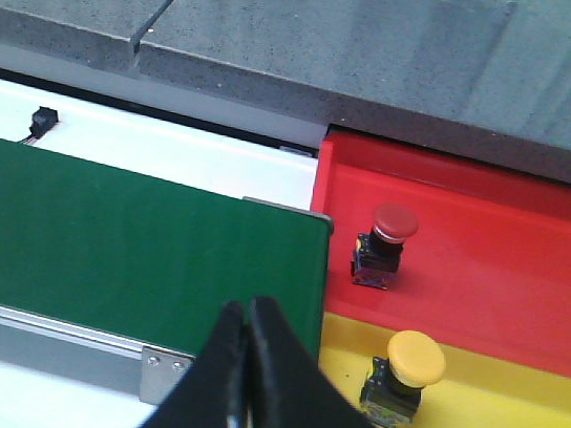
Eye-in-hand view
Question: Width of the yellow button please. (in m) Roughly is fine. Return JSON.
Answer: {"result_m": 0.04}

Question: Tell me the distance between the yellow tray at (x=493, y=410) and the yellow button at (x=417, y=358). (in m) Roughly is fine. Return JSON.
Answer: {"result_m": 0.12}

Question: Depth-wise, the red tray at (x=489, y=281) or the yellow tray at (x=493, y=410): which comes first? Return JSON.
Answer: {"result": "yellow tray"}

